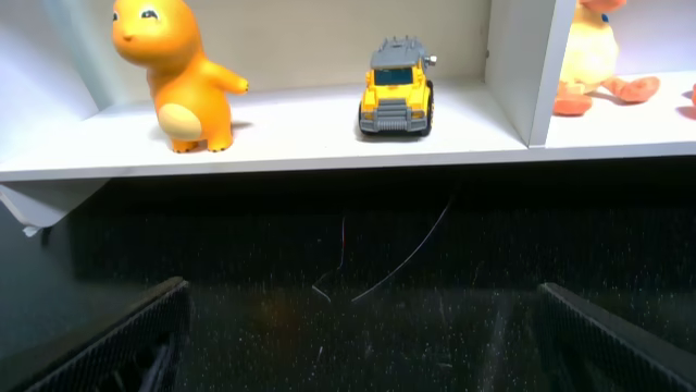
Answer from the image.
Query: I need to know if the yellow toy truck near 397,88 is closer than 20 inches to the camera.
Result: yes
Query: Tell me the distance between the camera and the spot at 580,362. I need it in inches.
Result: Approximately 3.0 inches.
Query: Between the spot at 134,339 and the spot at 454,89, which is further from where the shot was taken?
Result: I'd go with the spot at 454,89.
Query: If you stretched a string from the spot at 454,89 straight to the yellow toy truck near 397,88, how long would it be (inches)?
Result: Approximately 5.5 inches.
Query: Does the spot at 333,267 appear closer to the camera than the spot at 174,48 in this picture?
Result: no
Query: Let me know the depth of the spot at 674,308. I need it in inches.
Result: Looks like 10.0 inches.
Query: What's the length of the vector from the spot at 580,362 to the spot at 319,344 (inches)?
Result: I get 8.3 inches.
